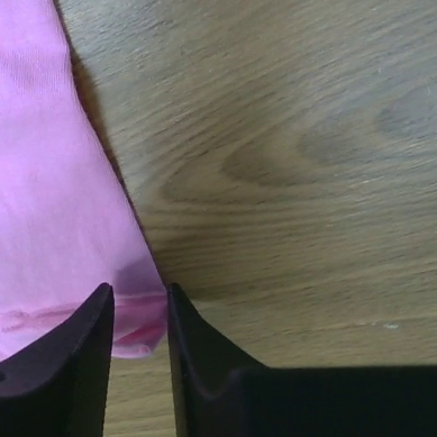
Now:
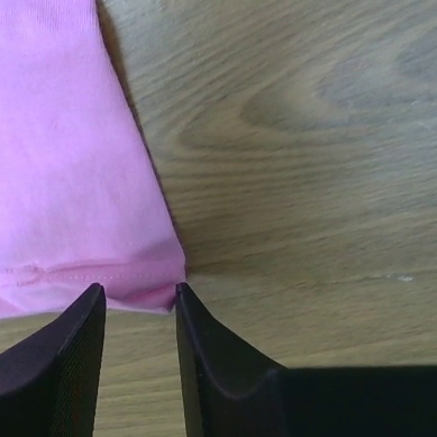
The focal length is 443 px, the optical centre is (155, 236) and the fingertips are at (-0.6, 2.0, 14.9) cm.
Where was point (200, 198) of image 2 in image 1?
[183, 249]
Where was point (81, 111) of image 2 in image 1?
[60, 164]
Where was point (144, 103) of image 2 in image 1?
[124, 157]
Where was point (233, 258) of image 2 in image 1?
[218, 306]
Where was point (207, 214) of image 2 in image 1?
[190, 263]
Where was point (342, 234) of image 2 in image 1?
[326, 283]
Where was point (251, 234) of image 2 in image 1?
[235, 283]
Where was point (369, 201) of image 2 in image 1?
[352, 253]
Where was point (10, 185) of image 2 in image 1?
out of view
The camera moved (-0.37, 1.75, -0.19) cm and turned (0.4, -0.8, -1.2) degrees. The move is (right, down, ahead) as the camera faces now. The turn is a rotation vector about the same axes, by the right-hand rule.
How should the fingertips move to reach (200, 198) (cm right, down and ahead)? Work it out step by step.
In image 1: (183, 249)
Lens distortion: small
Without the rotation = (183, 249) rotated by (-0.4, 0.8, 1.2) degrees = (189, 253)
Shift in y = 253 - 198 = 55 px
Pixels from centre = 253 - 236 = 17 px
Depth = (focal length * move down - pixels from centre * move ahead) / shift = (443 * 1.75 - 17 * (-0.19)) / 55 = (775.25 - (-3.23)) / 55 = 778.48 / 55 = 14.2 cm
Right of the camera = (x - centre x) * depth / focal length = (200 - 155) * 14.2 / 443 = 1.4 cm
Down from the camera = (y - centre y) * depth / focal length = (198 - 236) * 14.2 / 443 = -1.2 cm
Offset = (right, down, depth) - fingertips = (1.4, -1.2, 14.2) - (-0.6, 2.0, 14.9) = (2.0, -3.2, -0.7) cm
Between the fingers? no
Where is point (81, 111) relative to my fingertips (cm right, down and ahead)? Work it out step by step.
In image 1: (60, 164)
Lens distortion: small
Without the rotation = (60, 164) rotated by (-0.4, 0.8, 1.2) degrees = (68, 165)
Shift in y = 165 - 111 = 54 px
Pixels from centre = 165 - 236 = -71 px
Depth = (focal length * move down - pixels from centre * move ahead) / shift = (443 * 1.75 - (-71) * (-0.19)) / 54 = (775.25 - 13.49) / 54 = 761.76 / 54 = 14.1 cm
Right of the camera = (x - centre x) * depth / focal length = (81 - 155) * 14.1 / 443 = -2.4 cm
Down from the camera = (y - centre y) * depth / focal length = (111 - 236) * 14.1 / 443 = -4.0 cm
Offset = (right, down, depth) - fingertips = (-2.4, -4.0, 14.1) - (-0.6, 2.0, 14.9) = (-1.8, -6.0, -0.8) cm
Between the fingers? no
